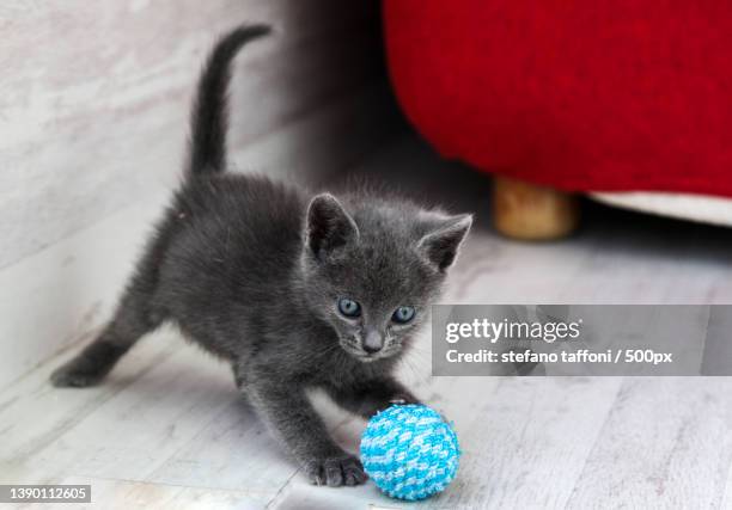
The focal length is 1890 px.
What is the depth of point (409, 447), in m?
0.857
